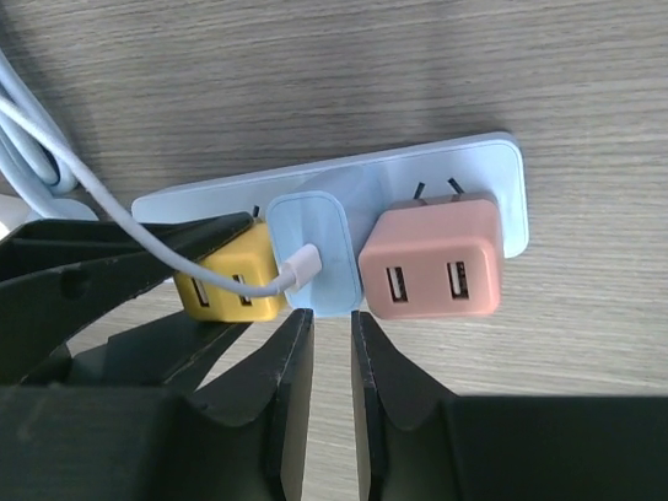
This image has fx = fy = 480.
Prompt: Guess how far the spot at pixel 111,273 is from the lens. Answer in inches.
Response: 5.3in

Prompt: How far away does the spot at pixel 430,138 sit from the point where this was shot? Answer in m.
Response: 0.199m

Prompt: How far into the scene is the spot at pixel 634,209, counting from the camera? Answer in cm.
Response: 18.3cm

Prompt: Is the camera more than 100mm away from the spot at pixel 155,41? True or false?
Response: True

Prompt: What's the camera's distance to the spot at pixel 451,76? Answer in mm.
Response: 188mm

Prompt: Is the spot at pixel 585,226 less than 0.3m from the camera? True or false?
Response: True

